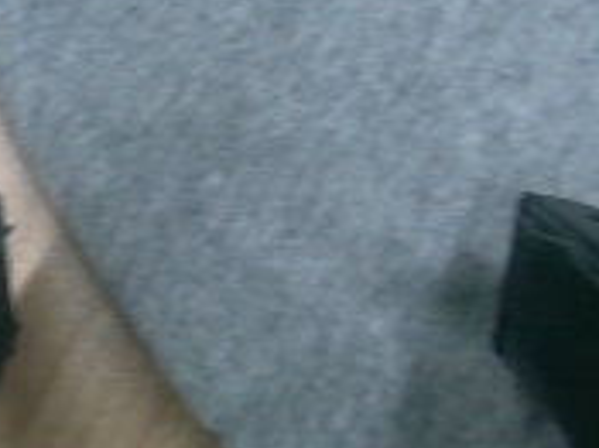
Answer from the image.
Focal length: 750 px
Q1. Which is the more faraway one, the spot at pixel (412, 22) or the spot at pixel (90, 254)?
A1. The spot at pixel (412, 22)

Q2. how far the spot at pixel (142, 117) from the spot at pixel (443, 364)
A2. 2.3 inches

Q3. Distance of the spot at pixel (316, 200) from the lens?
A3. 4.5 inches

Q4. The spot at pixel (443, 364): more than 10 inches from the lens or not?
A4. No

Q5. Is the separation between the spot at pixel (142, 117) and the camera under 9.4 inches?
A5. Yes

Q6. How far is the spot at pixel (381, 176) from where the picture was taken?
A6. 4.6 inches

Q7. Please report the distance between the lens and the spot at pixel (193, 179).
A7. 4.4 inches

